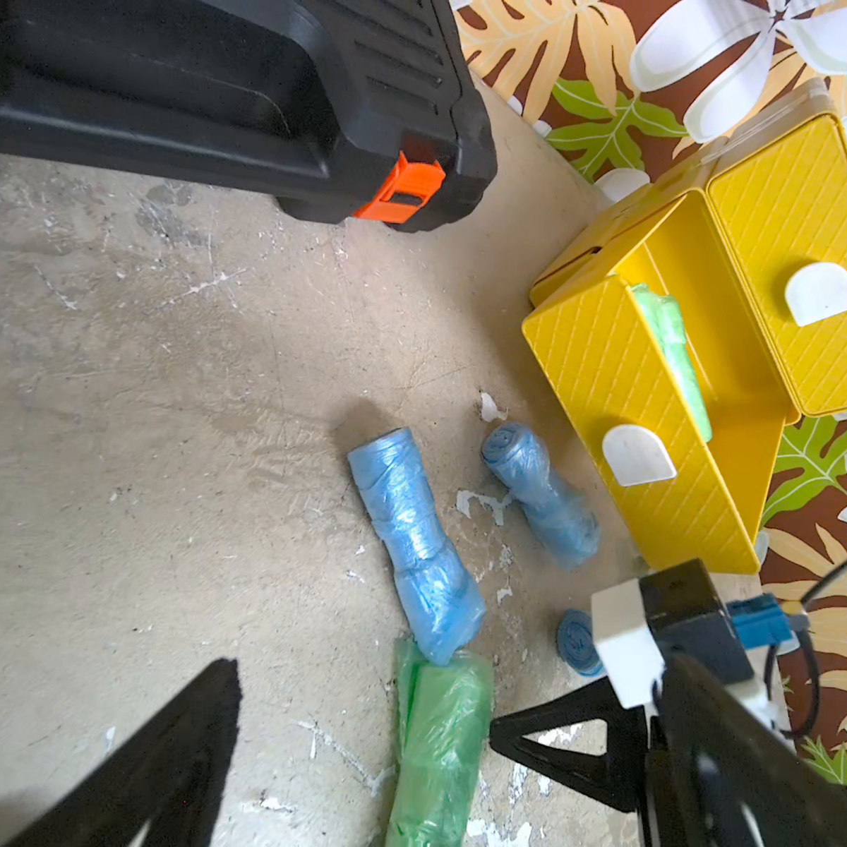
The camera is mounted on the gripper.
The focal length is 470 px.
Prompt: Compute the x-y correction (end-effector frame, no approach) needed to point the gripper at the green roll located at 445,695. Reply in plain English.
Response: Just 0.5 cm to the left and 12.7 cm down.

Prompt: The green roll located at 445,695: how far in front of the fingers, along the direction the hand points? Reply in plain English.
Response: Approx. 8.4 cm.

